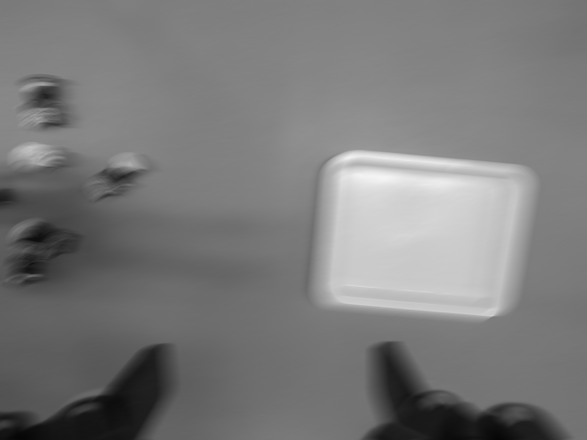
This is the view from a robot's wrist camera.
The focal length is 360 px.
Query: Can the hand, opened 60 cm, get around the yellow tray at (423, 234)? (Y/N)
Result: Y.
